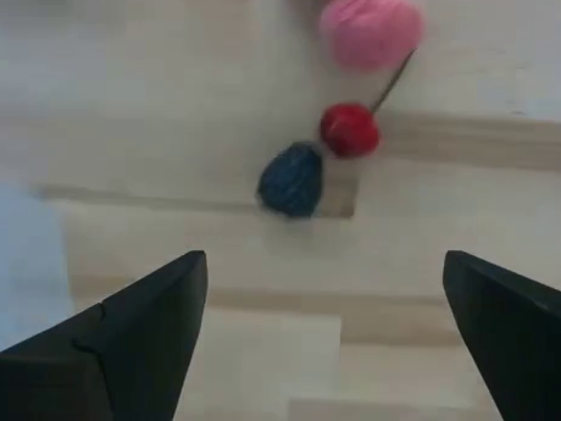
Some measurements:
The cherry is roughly 20 millimeters across.
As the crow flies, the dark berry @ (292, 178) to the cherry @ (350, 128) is 26 millimeters.
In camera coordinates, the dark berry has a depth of 139 millimeters.
